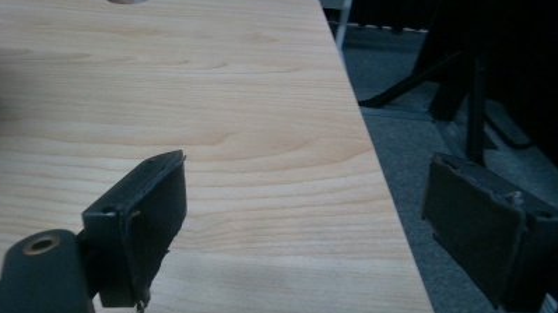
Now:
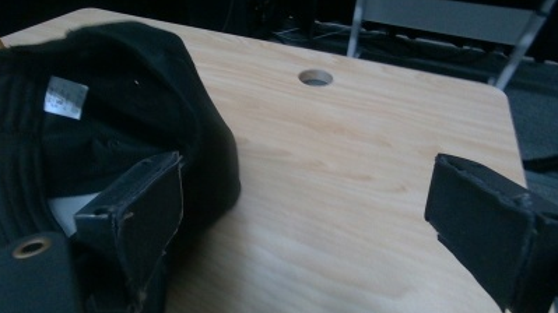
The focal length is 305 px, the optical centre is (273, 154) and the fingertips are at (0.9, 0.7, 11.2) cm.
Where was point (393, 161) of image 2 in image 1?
[214, 47]
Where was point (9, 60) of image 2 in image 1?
out of view
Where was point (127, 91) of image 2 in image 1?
out of view
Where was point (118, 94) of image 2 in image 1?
out of view
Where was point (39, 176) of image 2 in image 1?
out of view
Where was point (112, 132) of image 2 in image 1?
out of view
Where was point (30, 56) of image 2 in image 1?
out of view
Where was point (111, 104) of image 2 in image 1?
out of view
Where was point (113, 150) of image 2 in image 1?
out of view
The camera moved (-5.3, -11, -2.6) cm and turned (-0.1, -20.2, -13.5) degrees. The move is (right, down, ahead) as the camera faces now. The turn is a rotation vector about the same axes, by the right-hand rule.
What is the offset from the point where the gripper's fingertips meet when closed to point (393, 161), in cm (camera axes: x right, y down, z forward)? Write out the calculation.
Match in image 1: (214, 47)
Lens distortion: small
Without the rotation = (214, 47) rotated by (0.1, 20.2, 13.5) degrees = (349, 47)
Parallax in y = 47 - 161 = -114 px
Pixels from centre = 47 - 154 = -107 px
Depth = (focal length * move down - pixels from centre * move ahead) / parallax = (305 * (-11) - (-107) * (-2.6)) / (-114) = (-3355 - 278.2) / (-114) = -3633.2 / (-114) = 31.9 cm
Right of the camera = (x - centre x) * depth / focal length = (393 - 273) * 31.9 / 305 = 12.6 cm
Down from the camera = (y - centre y) * depth / focal length = (161 - 154) * 31.9 / 305 = 0.7 cm
From the fingertips = (right, down, depth) - fingertips = (12.6, 0.7, 31.9) - (0.9, 0.7, 11.2) = (11.7, 0.0, 20.7) cm
Would the fingertips close on that exact spot? no
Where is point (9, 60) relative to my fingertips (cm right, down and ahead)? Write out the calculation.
Match in image 1: out of view, so can't triangulate
Estimated depth ~ 23.1 cm
Right of the camera ~ -20.2 cm
Down from the camera ~ -7.2 cm
From the fingertips = (right, down, depth) - fingertips = (-20.2, -7.2, 23.1) - (0.9, 0.7, 11.2) = (-21.1, -7.9, 11.9) cm
Would the fingertips close on that exact spot? no
